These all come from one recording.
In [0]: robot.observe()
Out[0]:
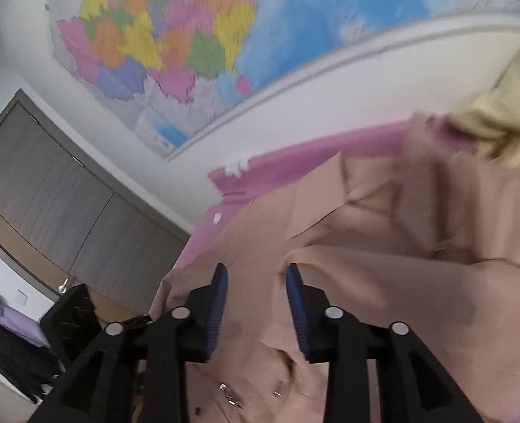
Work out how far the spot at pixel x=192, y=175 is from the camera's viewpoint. Approx. 687 mm.
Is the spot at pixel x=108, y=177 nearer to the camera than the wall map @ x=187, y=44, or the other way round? The wall map @ x=187, y=44.
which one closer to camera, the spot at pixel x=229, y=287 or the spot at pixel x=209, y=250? The spot at pixel x=229, y=287.
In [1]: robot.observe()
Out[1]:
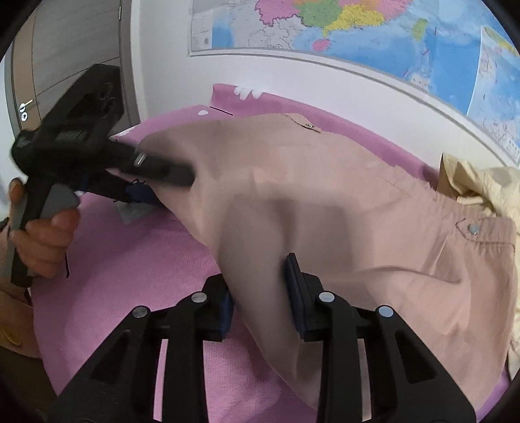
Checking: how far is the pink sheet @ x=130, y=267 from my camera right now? Approx. 147 mm.
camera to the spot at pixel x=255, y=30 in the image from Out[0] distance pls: Approx. 207 mm.
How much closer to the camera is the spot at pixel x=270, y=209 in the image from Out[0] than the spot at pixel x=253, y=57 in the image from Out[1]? 69 mm.
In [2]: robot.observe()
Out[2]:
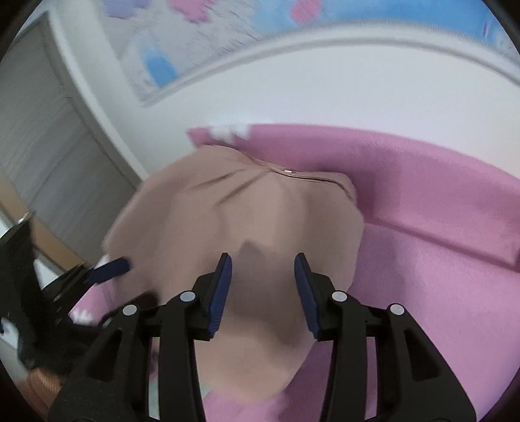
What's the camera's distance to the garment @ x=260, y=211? Approx. 154 mm.
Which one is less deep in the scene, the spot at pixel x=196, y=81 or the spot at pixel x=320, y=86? The spot at pixel x=320, y=86.
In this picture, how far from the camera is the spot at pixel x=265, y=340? Approx. 96 mm.
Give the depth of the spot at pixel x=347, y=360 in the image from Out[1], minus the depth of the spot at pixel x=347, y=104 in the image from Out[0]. -204 mm.
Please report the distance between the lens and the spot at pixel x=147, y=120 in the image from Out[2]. Approx. 458 mm.
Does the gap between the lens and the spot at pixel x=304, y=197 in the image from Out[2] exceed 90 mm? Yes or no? Yes.
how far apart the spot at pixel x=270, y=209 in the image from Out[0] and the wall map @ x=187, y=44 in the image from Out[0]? Approx. 282 mm.
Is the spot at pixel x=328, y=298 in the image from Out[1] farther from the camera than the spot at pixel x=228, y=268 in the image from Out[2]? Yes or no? No.
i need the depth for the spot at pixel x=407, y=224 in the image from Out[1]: Approx. 146 mm.
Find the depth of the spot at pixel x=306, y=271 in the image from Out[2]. Approx. 98 mm.
